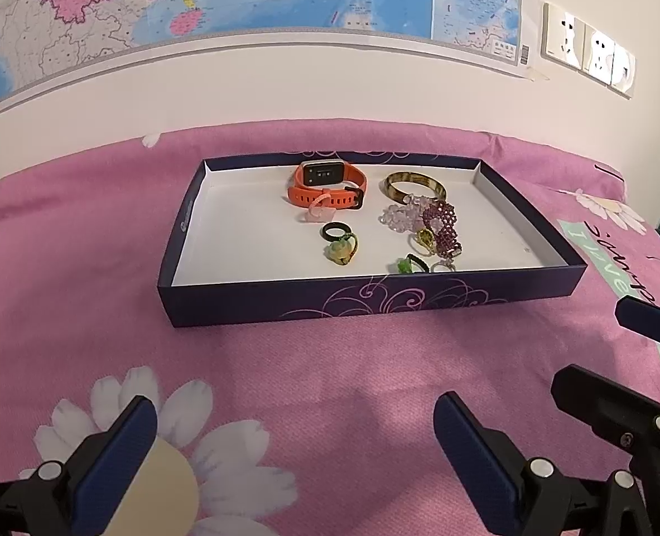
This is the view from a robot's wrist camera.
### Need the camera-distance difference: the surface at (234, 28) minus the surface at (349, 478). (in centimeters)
approx. 17.2 centimeters

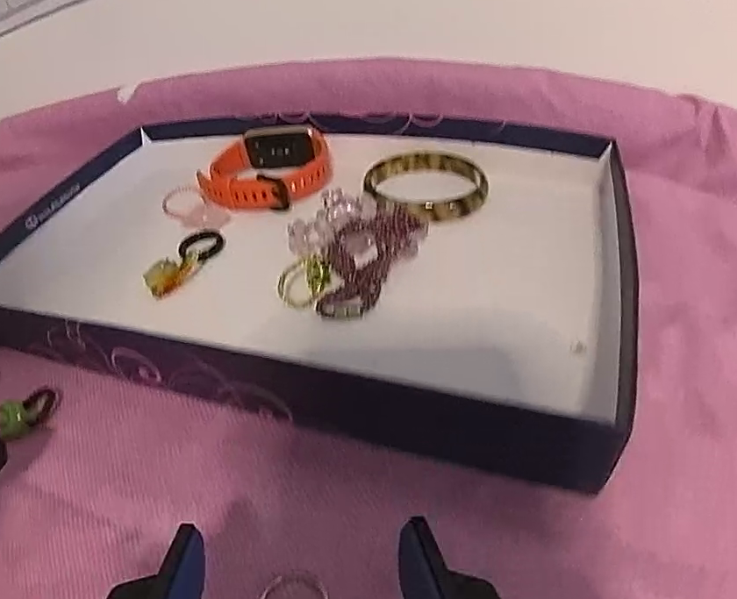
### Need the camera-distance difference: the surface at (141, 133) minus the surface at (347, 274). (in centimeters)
approx. 12.7 centimeters

